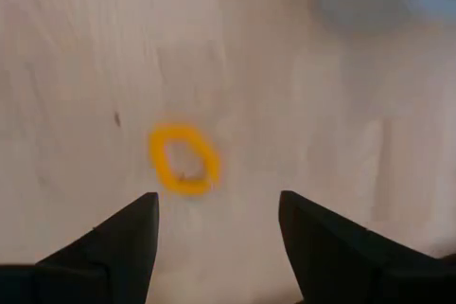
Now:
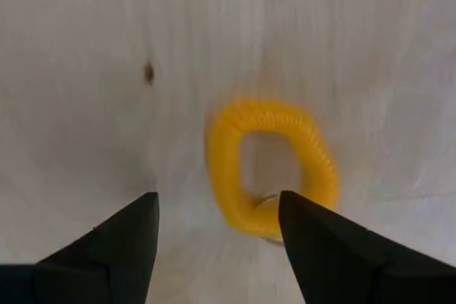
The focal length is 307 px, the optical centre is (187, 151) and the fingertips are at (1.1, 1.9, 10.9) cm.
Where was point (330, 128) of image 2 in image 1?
[208, 136]
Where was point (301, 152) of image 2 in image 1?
[196, 148]
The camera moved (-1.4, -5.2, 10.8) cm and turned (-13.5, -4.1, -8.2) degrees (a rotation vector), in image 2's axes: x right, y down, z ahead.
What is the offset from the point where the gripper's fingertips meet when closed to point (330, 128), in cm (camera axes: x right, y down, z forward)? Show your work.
Same point in image 1: (208, 136)
Lens distortion: small
Without the rotation = (208, 136) rotated by (13.5, 4.1, 8.2) degrees = (239, 66)
Disparity in x = 239 − 330 = -91 px
Pixels from centre = 239 − 187 = 52 px
Depth = (focal length × move right − pixels from centre × move ahead) / disparity = (307 × (-1.4) − 52 × 10.8) / (-91) = (-429.8 − 561.6) / (-91) = -991.4 / (-91) = 10.9 cm
Right of the camera = (x − centre x) × depth / focal length = (330 − 187) × 10.9 / 307 = 5.1 cm
Down from the camera = (y − centre y) × depth / focal length = (128 − 151) × 10.9 / 307 = -0.8 cm
Offset = (right, down, depth) − fingertips = (5.1, -0.8, 10.9) − (1.1, 1.9, 10.9) = (4.0, -2.7, 0.0) cm
Would the fingertips close on that exact spot? no
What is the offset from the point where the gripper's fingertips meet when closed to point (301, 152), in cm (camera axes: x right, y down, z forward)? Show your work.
Same point in image 1: (196, 148)
Lens distortion: small
Without the rotation = (196, 148) rotated by (13.5, 4.1, 8.2) degrees = (224, 77)
Disparity in x = 224 − 301 = -77 px
Pixels from centre = 224 − 187 = 37 px
Depth = (focal length × move right − pixels from centre × move ahead) / disparity = (307 × (-1.4) − 37 × 10.8) / (-77) = (-429.8 − 399.6) / (-77) = -829.4 / (-77) = 10.8 cm
Right of the camera = (x − centre x) × depth / focal length = (301 − 187) × 10.8 / 307 = 4.0 cm
Down from the camera = (y − centre y) × depth / focal length = (152 − 151) × 10.8 / 307 = 0.0 cm
Offset = (right, down, depth) − fingertips = (4.0, 0.0, 10.8) − (1.1, 1.9, 10.9) = (2.9, -1.9, -0.1) cm
Would the fingertips close on that exact spot? maybe
